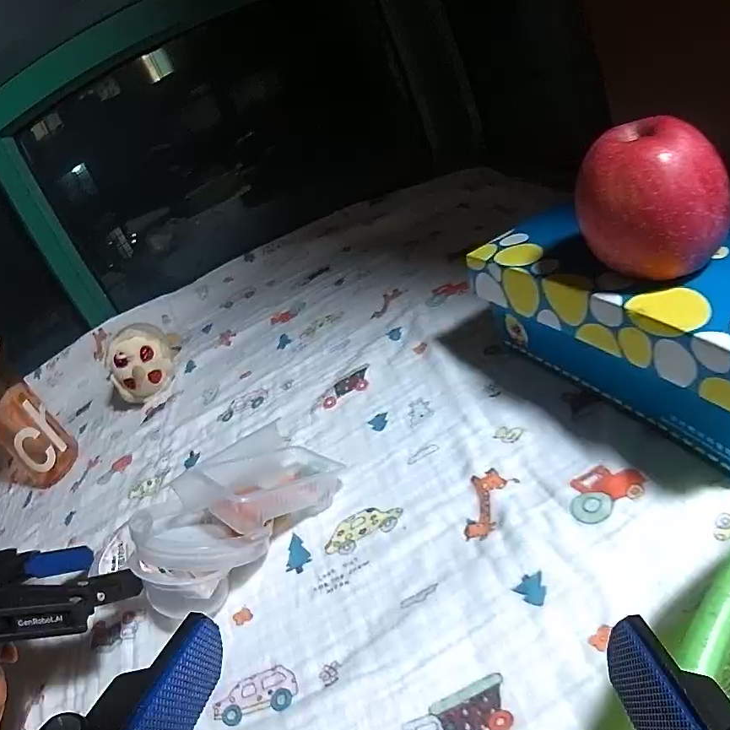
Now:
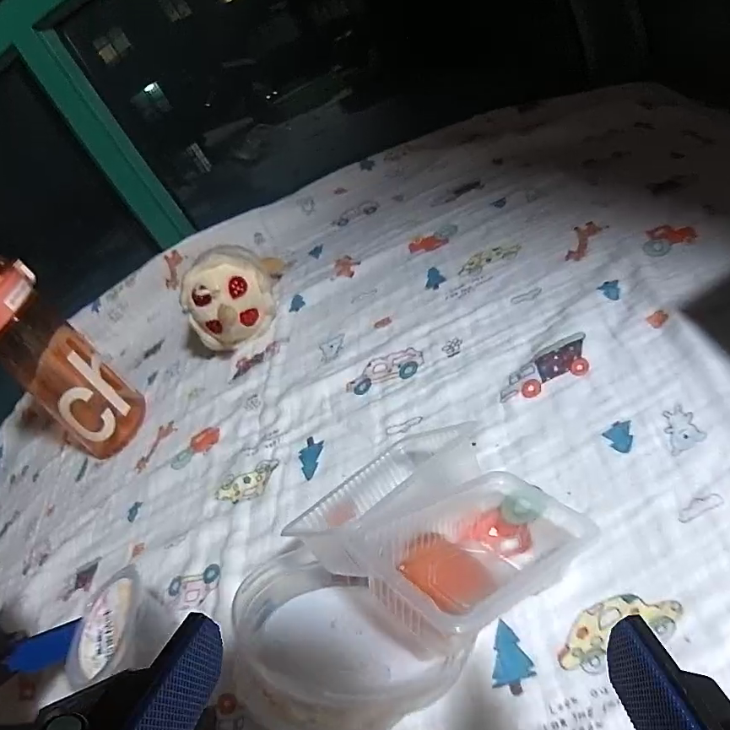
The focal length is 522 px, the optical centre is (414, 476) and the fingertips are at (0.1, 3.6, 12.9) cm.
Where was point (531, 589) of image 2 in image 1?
[312, 513]
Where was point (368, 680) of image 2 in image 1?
[206, 568]
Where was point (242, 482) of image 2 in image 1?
[146, 484]
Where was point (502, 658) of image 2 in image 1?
[292, 554]
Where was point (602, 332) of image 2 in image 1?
[381, 361]
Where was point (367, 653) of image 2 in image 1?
[206, 546]
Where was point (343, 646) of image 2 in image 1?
[193, 545]
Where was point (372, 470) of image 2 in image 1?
[225, 460]
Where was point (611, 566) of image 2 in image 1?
[361, 493]
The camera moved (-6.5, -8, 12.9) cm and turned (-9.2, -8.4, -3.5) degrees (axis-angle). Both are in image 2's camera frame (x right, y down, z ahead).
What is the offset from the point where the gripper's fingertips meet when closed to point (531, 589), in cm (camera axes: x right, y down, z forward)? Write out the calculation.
Match in image 1: (312, 513)
Lens distortion: small
Corrected for the turn = (312, 513) rotated by (9.2, 8.4, 3.5) degrees = (390, 425)
Shift in y = 425 - 589 = -164 px
Pixels from centre = 425 - 476 = -51 px
Depth = (focal length * move down - pixels from centre * move ahead) / shift = (522 * (-8) - (-51) * 12.9) / (-164) = (-4176 - (-657.9)) / (-164) = -3518.1 / (-164) = 21.5 cm
Right of the camera: about 5.0 cm
Down from the camera: about 4.8 cm
From the fingertips = (right, down, depth) - fingertips = (5.0, 4.8, 21.5) - (0.1, 3.6, 12.9) = (4.9, 1.2, 8.6) cm
If I closed now, would that point be between the fingertips? no
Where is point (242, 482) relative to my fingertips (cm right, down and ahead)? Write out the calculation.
Match in image 1: (146, 484)
Lens distortion: large, but it mostly cancels out here
Corrected for the turn = (146, 484) rotated by (9.2, 8.4, 3.5) degrees = (236, 388)
Shift in y = 388 - 482 = -94 px
Pixels from centre = 388 - 476 = -88 px
Depth = (focal length * move down - pixels from centre * move ahead) / shift = (522 * (-8) - (-88) * 12.9) / (-94) = (-4176 - (-1135.2)) / (-94) = -3040.8 / (-94) = 32.3 cm
Right of the camera: about -11.1 cm
Down from the camera: about 0.3 cm
From the fingertips = (right, down, depth) - fingertips = (-11.1, 0.3, 32.3) - (0.1, 3.6, 12.9) = (-11.2, -3.3, 19.4) cm
If I closed now, would that point be between the fingertips? no
